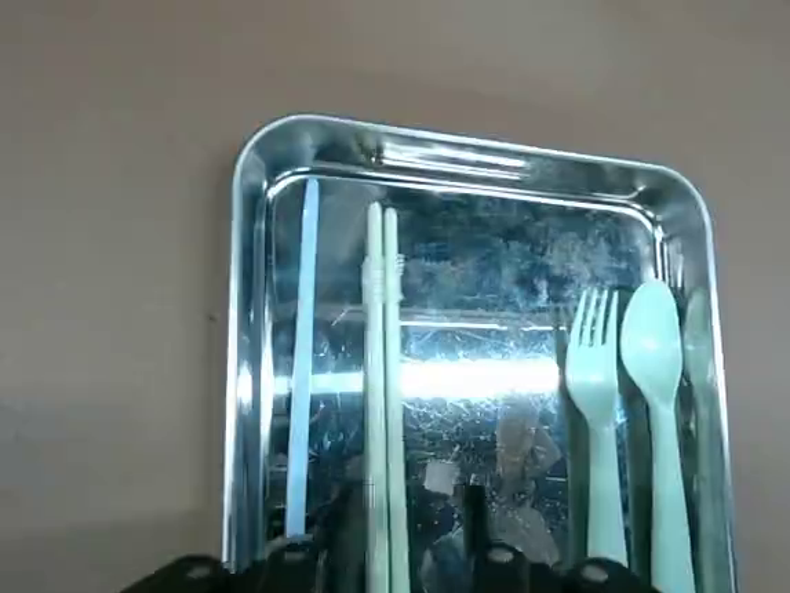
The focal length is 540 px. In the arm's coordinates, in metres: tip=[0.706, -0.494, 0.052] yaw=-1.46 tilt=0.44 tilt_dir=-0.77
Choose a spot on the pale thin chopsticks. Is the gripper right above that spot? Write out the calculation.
Pale thin chopsticks: pixel (382, 413)
Going straight down, the gripper lands at: (381, 492)
Error right in the picture ≈ -0.001 m
Error up in the picture ≈ 0.029 m
Picture right, in the arm's axes = (cos(yaw), sin(yaw)) = (cos(-1.46), sin(-1.46)) = (0.111, -0.994)
Picture up, in the arm's axes = (-sin(yaw), cos(yaw)) = (0.994, 0.111)
Move = error right × picture right + error up × picture up = -0.001 × (0.111, -0.994) + 0.029 × (0.994, 0.111) = (0.029, 0.004) m
Goal = tip + move = (0.706, -0.494) + (0.029, 0.004) = (0.735, -0.490) m
Distance to move = √(0.029² + 0.004²) = 0.029 m
Lined up (within 0.02 m)? 0.029 ≥ 0.02, so no
